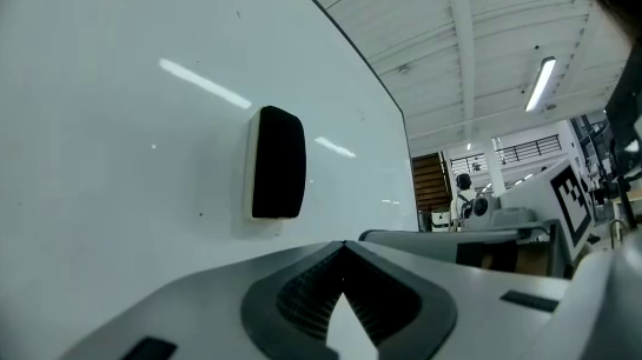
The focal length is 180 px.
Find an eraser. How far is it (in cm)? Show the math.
Pixel: (278, 162)
Endpoints: (245, 162), (305, 165)
Span in the image = √((305 - 245)² + (165 - 162)²) = 60 px
Real span ≈ 6.2 cm
Distance from the camera = focal length × real span / span in the image = 180 × 6.2 / 60 = 18.6 cm
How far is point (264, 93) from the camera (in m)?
0.203
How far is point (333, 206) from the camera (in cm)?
26.9
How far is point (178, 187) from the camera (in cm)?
11.1
